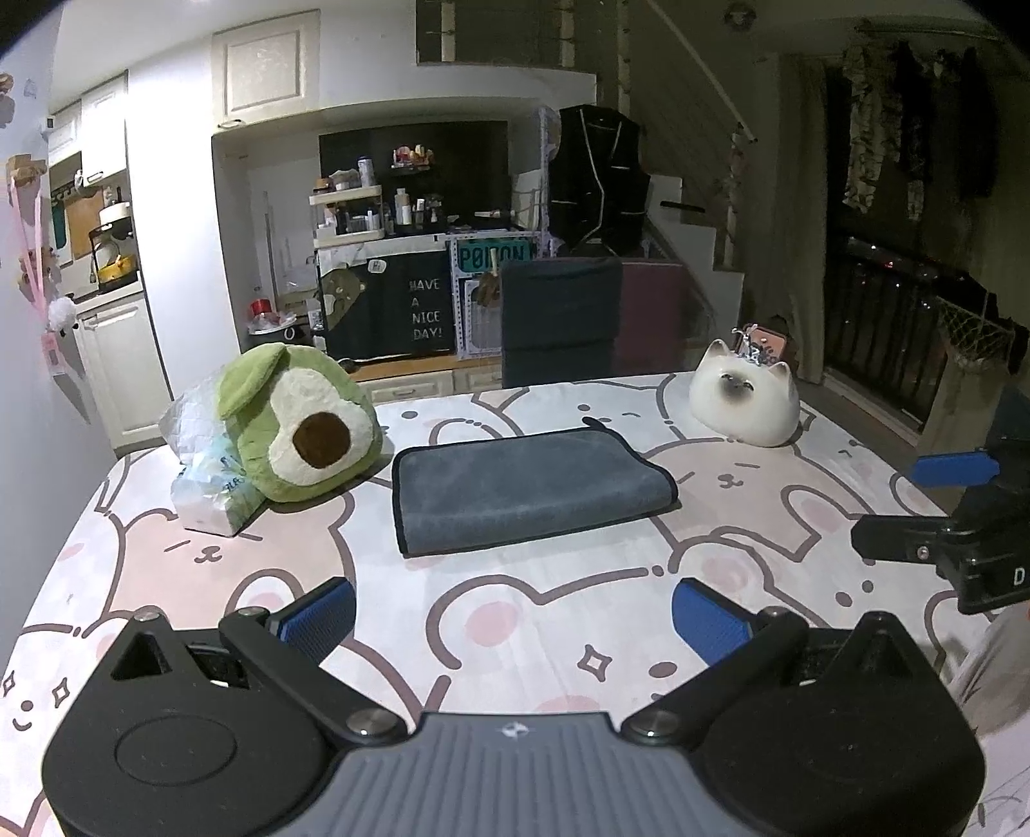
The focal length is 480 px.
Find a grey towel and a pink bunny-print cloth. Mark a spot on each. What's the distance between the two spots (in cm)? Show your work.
Grey towel: pixel (532, 491), depth ≈ 53.2 cm
Pink bunny-print cloth: pixel (515, 606), depth ≈ 41.3 cm
Difference in the image plane ≈ 9.8 cm
Depth difference = 53.2 - 41.3 = 11.9 cm
Straight-line distance = sqrt(difference in the image plane^2 + depth difference^2) = sqrt(9.8^2 + 11.9^2) = 15.4 cm
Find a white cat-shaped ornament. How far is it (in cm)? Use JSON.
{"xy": [747, 400], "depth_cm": 61.2}
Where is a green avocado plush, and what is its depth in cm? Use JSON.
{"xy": [300, 425], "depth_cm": 50.6}
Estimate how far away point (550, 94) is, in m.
1.620
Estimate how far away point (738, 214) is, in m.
2.200
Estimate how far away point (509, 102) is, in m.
1.699
